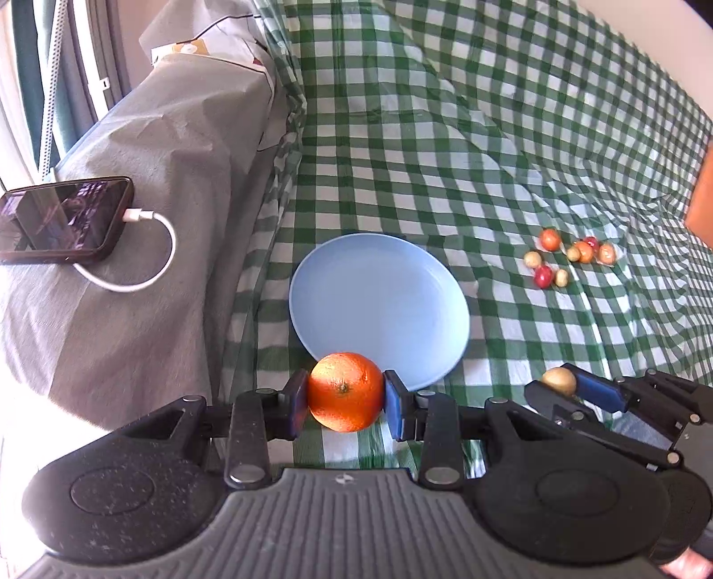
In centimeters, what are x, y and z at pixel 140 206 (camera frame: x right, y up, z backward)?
(-16.0, 7.0, -21.4)

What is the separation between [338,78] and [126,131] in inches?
16.26

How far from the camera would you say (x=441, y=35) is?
1.515 feet

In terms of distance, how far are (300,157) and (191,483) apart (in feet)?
1.567

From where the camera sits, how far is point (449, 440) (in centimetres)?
7.3

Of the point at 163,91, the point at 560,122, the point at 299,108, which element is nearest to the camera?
the point at 163,91

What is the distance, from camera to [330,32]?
0.457 metres

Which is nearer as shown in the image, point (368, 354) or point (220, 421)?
point (220, 421)

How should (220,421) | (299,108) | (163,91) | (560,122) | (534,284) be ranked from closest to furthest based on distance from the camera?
(220,421)
(163,91)
(534,284)
(299,108)
(560,122)

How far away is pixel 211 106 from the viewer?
0.304m

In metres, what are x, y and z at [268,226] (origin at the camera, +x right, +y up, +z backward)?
(-0.094, 0.084, -0.381)

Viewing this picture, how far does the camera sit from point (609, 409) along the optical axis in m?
0.148

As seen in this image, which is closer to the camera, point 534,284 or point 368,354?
point 368,354

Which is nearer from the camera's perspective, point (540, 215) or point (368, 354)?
point (368, 354)

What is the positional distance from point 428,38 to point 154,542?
27.55 inches

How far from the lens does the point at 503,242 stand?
0.464m

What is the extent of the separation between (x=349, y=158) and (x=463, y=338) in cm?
35.3

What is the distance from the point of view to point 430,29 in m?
0.454

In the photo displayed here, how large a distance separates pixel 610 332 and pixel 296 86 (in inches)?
25.85

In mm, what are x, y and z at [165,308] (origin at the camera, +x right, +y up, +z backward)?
(-125, -7, -205)

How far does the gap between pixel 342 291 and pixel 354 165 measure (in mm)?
251

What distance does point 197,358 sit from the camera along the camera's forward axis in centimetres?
22.2

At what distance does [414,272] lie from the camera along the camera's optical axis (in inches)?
15.34
